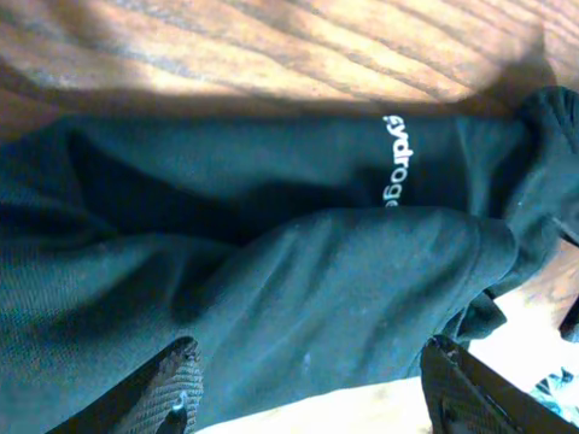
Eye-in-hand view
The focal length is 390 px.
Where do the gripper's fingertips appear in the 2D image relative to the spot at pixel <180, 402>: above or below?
The gripper's fingertips appear above the spot at pixel <180, 402> in the 2D image.
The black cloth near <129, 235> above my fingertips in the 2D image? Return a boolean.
True.
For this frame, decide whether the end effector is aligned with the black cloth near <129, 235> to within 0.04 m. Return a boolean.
False
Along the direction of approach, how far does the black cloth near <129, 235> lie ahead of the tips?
52 mm ahead.
